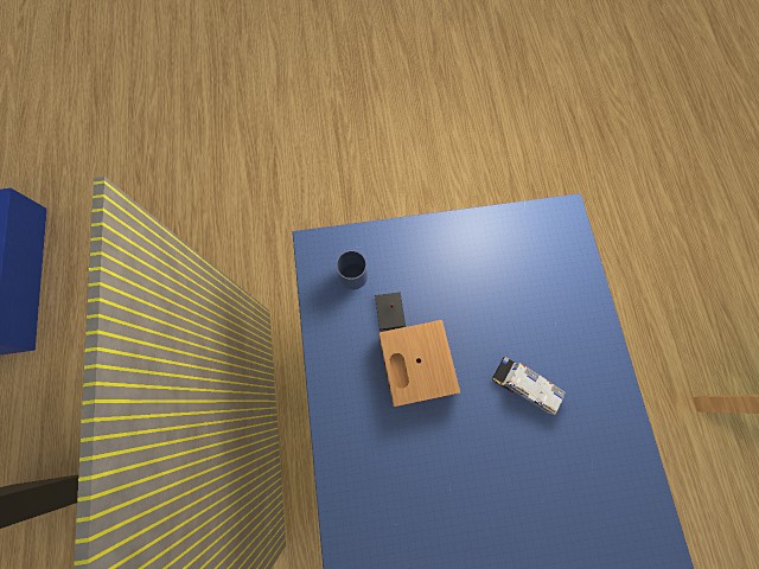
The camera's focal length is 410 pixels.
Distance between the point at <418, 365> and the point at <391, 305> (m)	0.161
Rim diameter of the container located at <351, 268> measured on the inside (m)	0.067
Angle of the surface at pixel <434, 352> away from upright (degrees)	90
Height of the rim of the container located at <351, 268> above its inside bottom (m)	0.094
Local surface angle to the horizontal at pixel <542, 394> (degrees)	9
